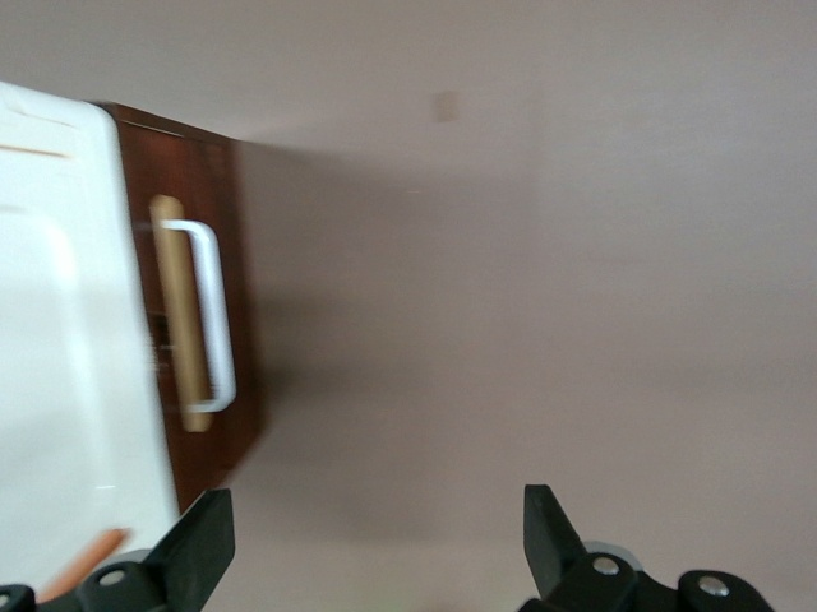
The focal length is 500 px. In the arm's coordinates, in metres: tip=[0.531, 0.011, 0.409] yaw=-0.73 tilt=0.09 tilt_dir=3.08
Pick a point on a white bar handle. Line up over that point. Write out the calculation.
White bar handle: at (215, 313)
Going straight down, the gripper lands at: (423, 281)
Error right in the picture ≈ -0.174 m
Error up in the picture ≈ -0.004 m
Picture right, in the arm's axes = (cos(yaw), sin(yaw)) = (cos(-0.73), sin(-0.73)) = (0.745, -0.667)
Picture up, in the arm's axes = (-sin(yaw), cos(yaw)) = (0.667, 0.745)
Move = error right × picture right + error up × picture up = -0.174 × (0.745, -0.667) + (-0.004) × (0.667, 0.745) = (-0.132, 0.113) m
Goal = tip + move = (0.531, 0.011) + (-0.132, 0.113) = (0.399, 0.124) m
Length of the move = √((-0.132)² + 0.113²) = 0.174 m
Lined up before moving (within 0.02 m)? 0.174 ≥ 0.02, so no
